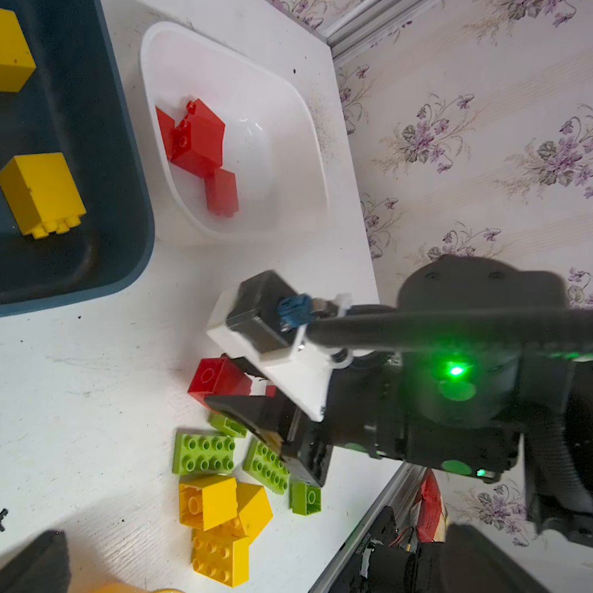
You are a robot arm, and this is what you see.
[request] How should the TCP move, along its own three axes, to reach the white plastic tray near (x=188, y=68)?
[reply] 2.6 inches left, 5.0 inches up and 13.8 inches forward
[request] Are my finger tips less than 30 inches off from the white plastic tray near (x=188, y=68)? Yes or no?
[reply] yes
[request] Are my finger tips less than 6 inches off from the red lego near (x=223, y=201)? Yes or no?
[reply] no
